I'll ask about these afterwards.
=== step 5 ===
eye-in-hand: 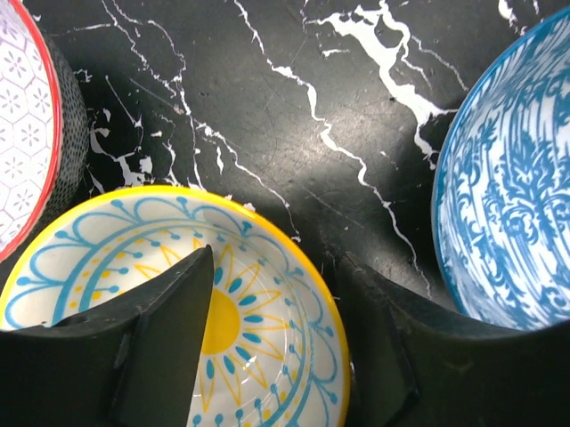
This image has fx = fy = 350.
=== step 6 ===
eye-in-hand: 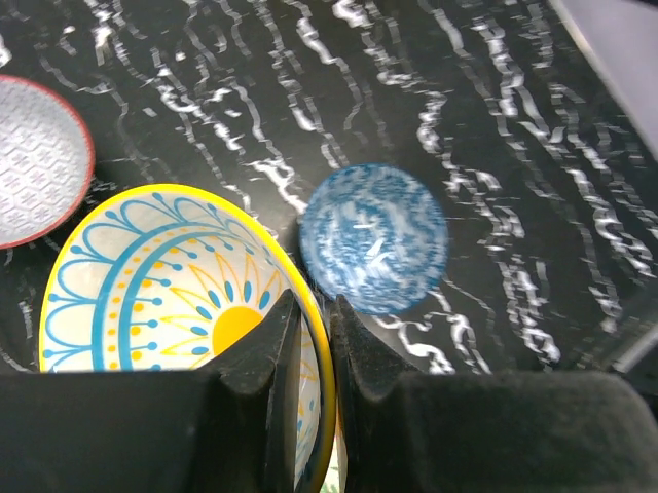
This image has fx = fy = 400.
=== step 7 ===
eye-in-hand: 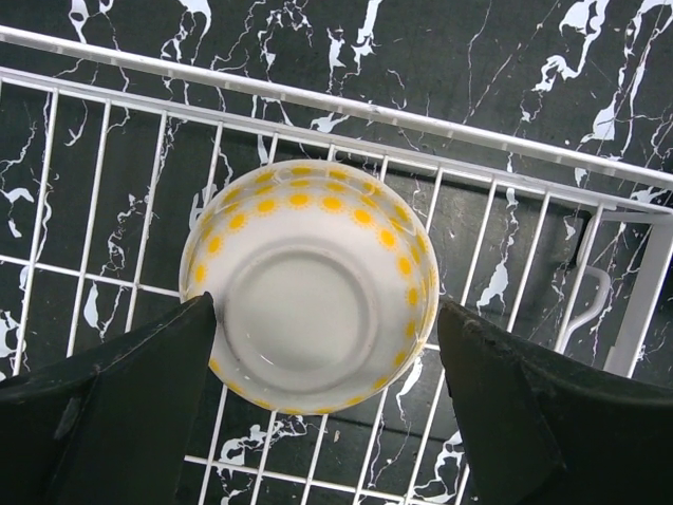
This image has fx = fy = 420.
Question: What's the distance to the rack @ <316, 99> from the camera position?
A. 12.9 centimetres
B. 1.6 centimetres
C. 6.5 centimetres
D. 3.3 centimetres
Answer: A. 12.9 centimetres

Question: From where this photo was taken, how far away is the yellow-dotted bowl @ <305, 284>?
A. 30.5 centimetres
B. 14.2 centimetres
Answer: B. 14.2 centimetres

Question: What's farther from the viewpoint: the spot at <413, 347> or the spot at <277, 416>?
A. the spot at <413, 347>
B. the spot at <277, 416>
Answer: B. the spot at <277, 416>

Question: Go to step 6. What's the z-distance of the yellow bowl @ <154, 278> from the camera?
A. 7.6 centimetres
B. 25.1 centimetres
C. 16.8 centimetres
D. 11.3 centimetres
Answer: C. 16.8 centimetres

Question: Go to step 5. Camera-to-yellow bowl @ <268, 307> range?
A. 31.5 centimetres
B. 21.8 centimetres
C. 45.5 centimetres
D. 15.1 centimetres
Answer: D. 15.1 centimetres

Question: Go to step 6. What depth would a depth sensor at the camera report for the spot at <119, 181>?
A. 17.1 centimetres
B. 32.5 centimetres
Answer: B. 32.5 centimetres

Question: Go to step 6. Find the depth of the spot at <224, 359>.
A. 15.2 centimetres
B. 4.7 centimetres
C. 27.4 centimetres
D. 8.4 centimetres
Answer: D. 8.4 centimetres

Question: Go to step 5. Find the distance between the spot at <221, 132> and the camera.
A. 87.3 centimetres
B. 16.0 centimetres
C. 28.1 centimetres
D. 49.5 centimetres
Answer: B. 16.0 centimetres

